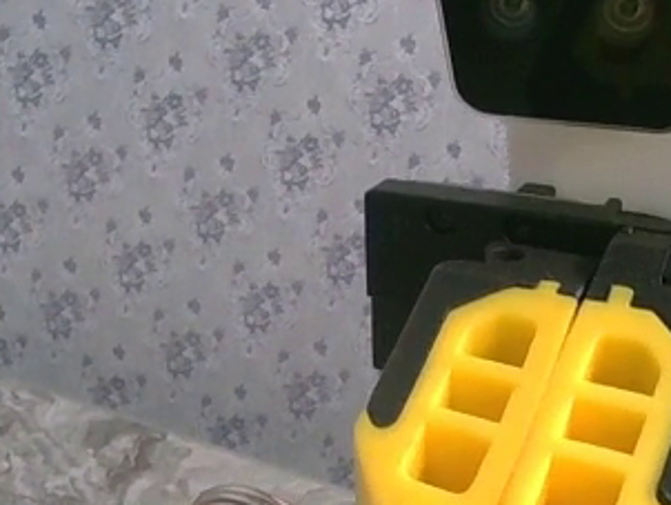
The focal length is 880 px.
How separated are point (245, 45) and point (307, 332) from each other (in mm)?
239

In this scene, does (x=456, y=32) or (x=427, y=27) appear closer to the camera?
(x=456, y=32)

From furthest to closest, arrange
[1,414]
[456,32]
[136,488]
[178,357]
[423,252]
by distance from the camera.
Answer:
[178,357], [1,414], [136,488], [423,252], [456,32]

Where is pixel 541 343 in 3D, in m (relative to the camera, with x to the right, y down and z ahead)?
(0.032, 0.014, 0.134)

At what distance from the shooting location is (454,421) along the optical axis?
0.126 meters

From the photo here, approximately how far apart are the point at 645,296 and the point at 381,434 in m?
0.048

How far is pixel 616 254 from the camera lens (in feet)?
0.479

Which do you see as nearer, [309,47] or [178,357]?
[309,47]

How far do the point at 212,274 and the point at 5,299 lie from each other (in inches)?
7.81

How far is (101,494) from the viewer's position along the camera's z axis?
0.603 metres

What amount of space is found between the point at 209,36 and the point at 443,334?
0.611 meters

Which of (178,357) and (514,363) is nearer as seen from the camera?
(514,363)

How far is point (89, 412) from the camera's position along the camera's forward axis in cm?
70.5

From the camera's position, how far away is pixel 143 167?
74.8 cm

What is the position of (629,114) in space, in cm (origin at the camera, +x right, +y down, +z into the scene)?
(4.9, -2.3, 14.5)

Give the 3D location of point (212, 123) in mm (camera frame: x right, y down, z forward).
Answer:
(-99, -103, 728)

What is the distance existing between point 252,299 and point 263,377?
7.2 centimetres

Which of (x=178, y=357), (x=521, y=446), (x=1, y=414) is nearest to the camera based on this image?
(x=521, y=446)

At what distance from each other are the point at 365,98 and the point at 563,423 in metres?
0.595

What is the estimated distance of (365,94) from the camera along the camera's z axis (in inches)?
27.54

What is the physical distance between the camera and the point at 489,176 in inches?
27.36

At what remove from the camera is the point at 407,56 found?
687 millimetres

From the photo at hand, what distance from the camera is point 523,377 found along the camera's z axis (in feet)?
0.426
